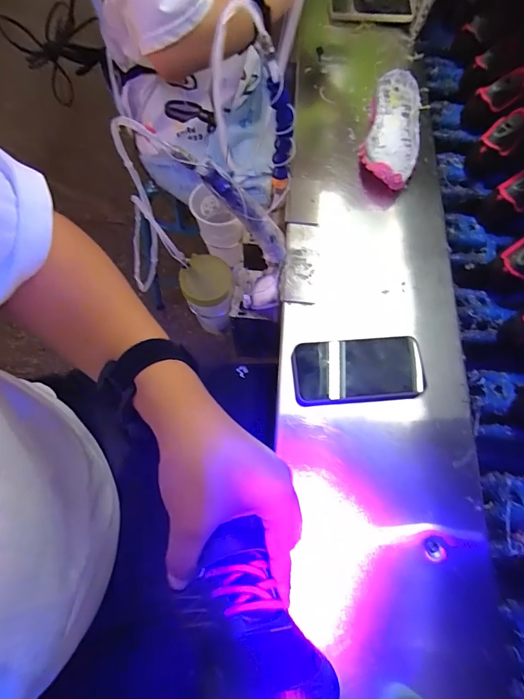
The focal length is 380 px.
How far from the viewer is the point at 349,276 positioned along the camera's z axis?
53.5cm

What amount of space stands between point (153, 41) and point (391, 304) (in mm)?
452

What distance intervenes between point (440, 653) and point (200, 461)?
0.873m

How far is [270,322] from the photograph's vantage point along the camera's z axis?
0.575 meters

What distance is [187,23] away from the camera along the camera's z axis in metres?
0.488

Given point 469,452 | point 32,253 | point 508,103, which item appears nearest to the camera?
point 32,253

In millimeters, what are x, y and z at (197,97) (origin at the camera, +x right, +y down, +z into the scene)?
(-111, -454, 719)

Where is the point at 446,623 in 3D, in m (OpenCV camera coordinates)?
(0.410, 0.603, 0.789)

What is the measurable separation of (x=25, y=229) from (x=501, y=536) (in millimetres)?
579

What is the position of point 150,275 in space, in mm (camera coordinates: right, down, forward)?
(-172, -116, 630)

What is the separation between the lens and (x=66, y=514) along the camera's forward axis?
0.340 m

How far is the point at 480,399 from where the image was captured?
49.9 cm

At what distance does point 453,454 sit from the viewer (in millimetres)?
441

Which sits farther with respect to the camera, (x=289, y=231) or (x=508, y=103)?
(x=508, y=103)

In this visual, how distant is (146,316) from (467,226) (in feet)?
1.843

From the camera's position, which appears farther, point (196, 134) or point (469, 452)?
point (196, 134)

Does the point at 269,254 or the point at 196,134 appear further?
the point at 196,134

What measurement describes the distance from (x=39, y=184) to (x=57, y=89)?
65.2 cm

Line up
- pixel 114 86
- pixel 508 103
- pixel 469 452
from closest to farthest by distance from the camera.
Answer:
1. pixel 469 452
2. pixel 508 103
3. pixel 114 86

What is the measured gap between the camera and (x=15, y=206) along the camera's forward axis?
275mm

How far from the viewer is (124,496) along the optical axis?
472 mm

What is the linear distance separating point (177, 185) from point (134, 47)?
24.1cm

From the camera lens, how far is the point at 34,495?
30.1cm
